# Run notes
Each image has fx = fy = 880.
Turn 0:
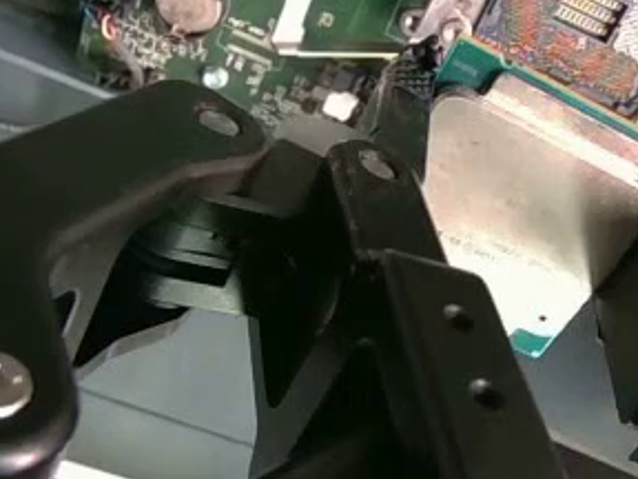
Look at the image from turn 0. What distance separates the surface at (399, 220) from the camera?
Seen from the camera, the surface at (399, 220) lies at a depth of 108 mm.
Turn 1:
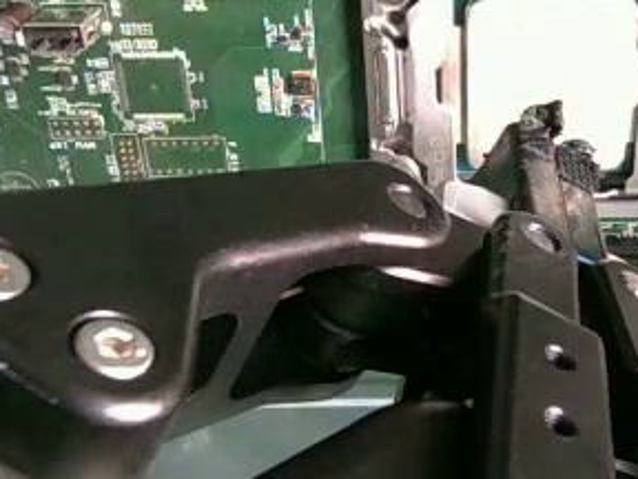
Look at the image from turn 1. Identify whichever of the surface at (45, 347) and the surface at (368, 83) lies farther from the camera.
Of the surface at (45, 347) and the surface at (368, 83), the camera is farther from the surface at (368, 83).
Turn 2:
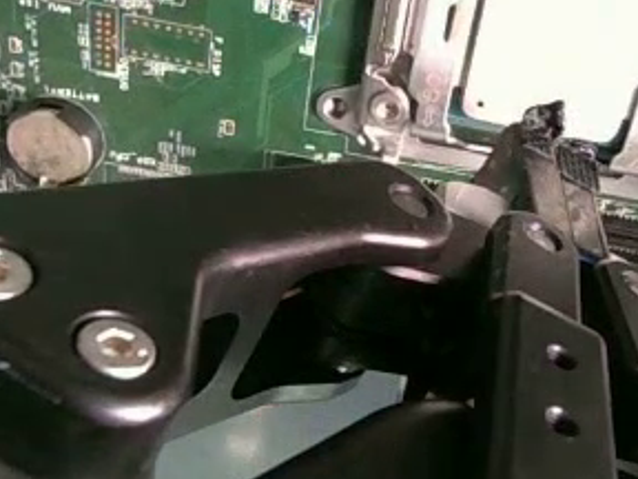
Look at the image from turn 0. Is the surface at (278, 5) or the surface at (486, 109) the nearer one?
Of the surface at (486, 109) and the surface at (278, 5), the one nearer the lens is the surface at (486, 109).
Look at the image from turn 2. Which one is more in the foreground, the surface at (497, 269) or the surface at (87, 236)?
Comparing the surface at (497, 269) with the surface at (87, 236), the nearer to the camera is the surface at (87, 236).
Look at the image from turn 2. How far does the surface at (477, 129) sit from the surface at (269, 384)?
The estimated distance from the surface at (477, 129) to the surface at (269, 384) is 119 mm.
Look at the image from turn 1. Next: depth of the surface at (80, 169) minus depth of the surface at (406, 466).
The extra depth of the surface at (80, 169) over the surface at (406, 466) is 149 mm.
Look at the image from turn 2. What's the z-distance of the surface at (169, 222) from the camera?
Measured from the camera, the surface at (169, 222) is 91 mm away.
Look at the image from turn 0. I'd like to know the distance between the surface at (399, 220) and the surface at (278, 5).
Going straight from the surface at (399, 220) to the surface at (278, 5) covers 188 mm.
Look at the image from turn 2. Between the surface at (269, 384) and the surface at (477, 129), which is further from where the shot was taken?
Of the surface at (477, 129) and the surface at (269, 384), the more remote from the camera is the surface at (477, 129).
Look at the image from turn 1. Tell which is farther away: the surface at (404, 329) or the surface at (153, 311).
For the surface at (404, 329) versus the surface at (153, 311), the deeper object is the surface at (404, 329).
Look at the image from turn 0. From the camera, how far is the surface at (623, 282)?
The range from the camera to the surface at (623, 282) is 145 mm.
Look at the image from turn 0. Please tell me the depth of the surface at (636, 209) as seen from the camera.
The distance from the camera to the surface at (636, 209) comes out to 144 mm.
